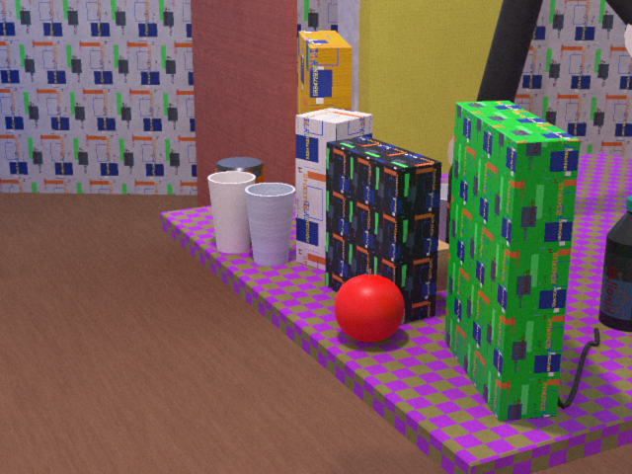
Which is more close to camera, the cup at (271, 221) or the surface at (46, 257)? The cup at (271, 221), by the look of it.
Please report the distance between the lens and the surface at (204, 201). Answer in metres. Maybe 3.89 m.
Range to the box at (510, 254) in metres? Somewhere near 0.93 m.
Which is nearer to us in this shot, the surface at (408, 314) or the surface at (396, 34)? I'd say the surface at (408, 314).
